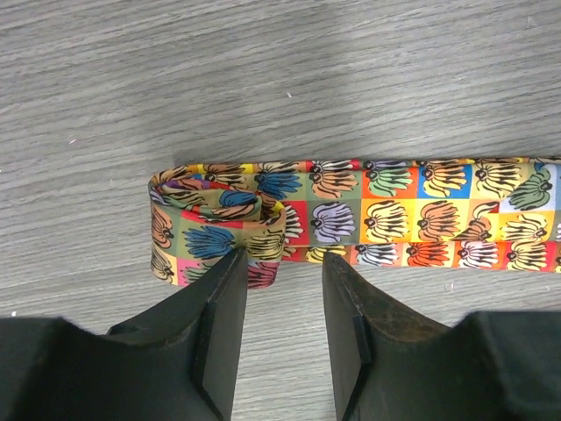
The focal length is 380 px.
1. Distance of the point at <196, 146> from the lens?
159 mm
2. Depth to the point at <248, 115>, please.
155 mm
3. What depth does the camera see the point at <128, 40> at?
147 mm
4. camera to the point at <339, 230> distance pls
160 mm
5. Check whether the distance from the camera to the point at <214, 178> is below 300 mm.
Yes
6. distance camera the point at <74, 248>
175 mm
